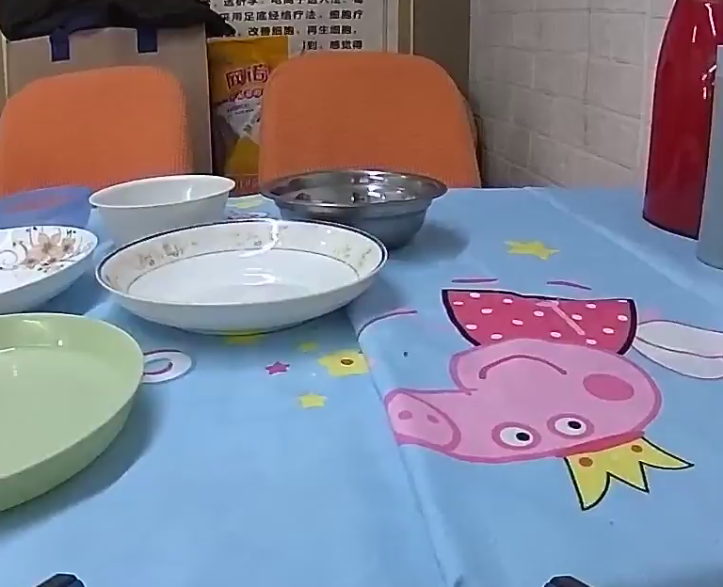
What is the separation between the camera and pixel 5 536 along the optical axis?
216mm

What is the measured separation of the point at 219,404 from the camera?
1.020 feet

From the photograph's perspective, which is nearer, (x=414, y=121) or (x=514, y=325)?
(x=514, y=325)

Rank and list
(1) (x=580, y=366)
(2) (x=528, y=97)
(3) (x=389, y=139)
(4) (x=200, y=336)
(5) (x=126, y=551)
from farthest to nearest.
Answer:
(2) (x=528, y=97)
(3) (x=389, y=139)
(4) (x=200, y=336)
(1) (x=580, y=366)
(5) (x=126, y=551)

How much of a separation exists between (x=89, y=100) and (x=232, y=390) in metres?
0.919

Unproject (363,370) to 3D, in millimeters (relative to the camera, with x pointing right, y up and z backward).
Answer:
(1, -38, -345)

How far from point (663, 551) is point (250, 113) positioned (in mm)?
1365

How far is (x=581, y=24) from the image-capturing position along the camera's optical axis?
104.0cm

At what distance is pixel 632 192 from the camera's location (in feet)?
2.601

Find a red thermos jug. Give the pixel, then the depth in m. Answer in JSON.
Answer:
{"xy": [682, 107], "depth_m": 0.610}

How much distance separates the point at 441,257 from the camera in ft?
1.709

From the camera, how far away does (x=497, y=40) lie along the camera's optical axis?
1.411m

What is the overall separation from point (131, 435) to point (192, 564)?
0.090m

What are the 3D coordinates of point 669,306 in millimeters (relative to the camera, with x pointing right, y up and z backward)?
(205, -3, -438)

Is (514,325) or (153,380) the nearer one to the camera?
(153,380)

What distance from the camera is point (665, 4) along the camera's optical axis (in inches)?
31.53

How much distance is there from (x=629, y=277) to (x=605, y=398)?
0.201m

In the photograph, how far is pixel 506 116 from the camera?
1.399 metres
